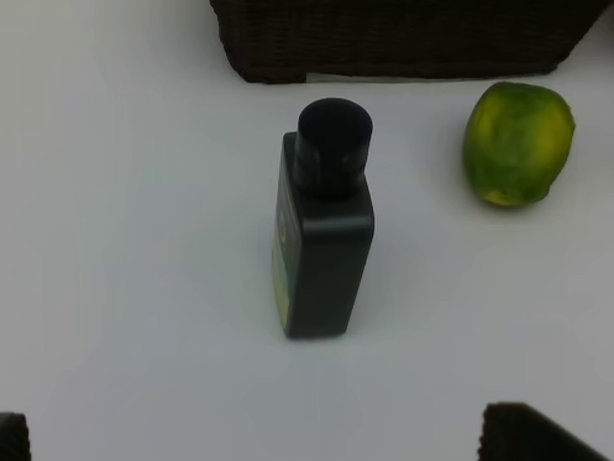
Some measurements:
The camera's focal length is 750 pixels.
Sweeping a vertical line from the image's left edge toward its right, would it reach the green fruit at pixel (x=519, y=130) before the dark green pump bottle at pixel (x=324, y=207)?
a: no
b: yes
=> a
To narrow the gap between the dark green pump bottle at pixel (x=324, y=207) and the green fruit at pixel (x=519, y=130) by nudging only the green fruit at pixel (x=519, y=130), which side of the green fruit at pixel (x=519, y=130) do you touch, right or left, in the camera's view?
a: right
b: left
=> a
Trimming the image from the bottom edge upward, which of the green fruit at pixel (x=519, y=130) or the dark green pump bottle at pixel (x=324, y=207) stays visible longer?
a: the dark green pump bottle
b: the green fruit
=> b
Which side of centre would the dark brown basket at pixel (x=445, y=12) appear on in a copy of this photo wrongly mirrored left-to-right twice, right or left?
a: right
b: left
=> a
